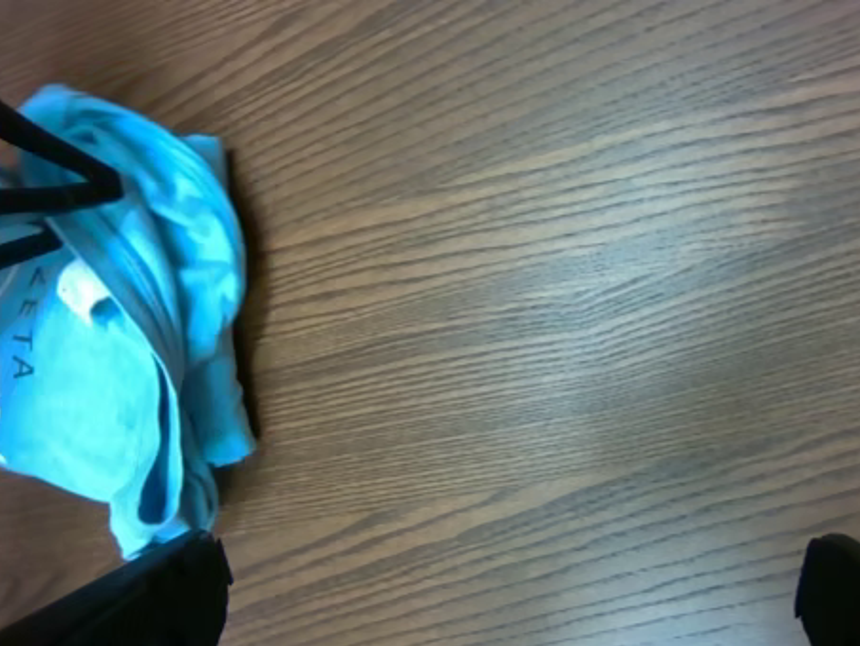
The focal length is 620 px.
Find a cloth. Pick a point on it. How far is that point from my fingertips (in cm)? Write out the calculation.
Where the fingertips would meet: at (511, 565), depth ≈ 9.5 cm
Cloth: at (97, 388), depth ≈ 30.9 cm
Forward = object depth − fingertip depth = 30.9 − 9.5 = 21.4 cm
Right of the fingertips ≈ -21.0 cm
Down from the fingertips ≈ -1.0 cm
Straight-line distance = √(forward² + right² + down²) = √(21.4² + (-21.0)² + (-1.0)²) = 30.0 cm
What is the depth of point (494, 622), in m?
0.326
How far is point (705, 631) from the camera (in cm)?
30.2
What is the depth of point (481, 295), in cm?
32.4
